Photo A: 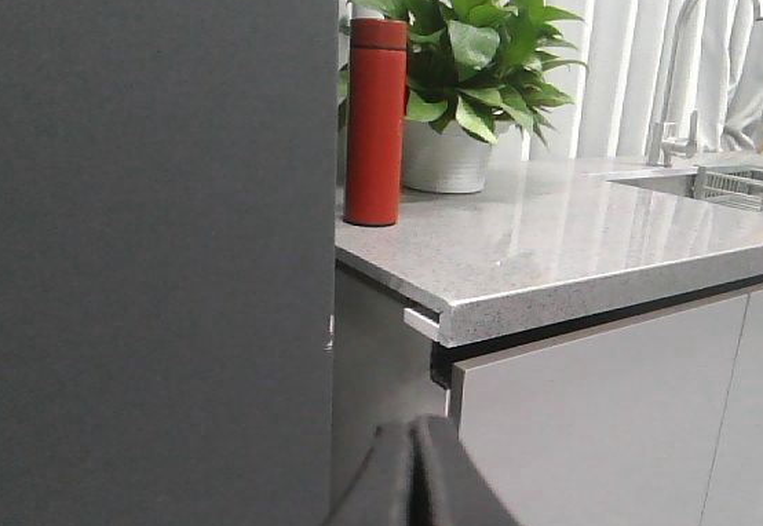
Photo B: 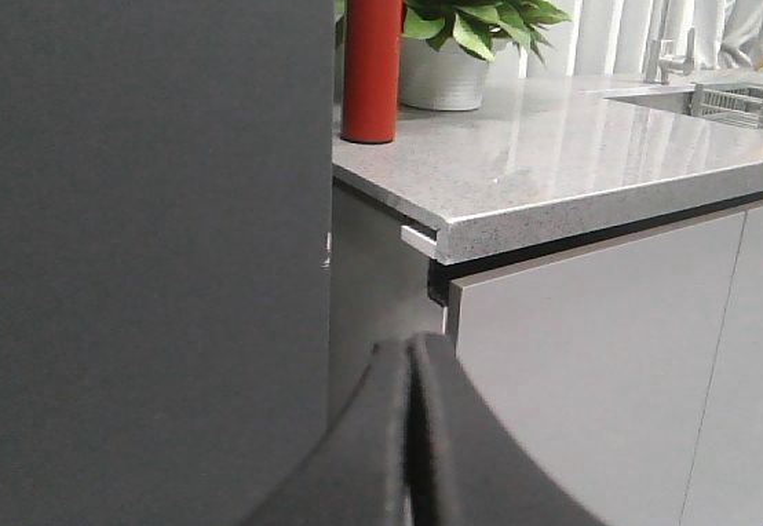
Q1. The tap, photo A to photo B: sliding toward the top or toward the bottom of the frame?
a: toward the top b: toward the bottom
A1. a

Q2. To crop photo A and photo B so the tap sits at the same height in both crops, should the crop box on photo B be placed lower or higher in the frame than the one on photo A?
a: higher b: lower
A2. a

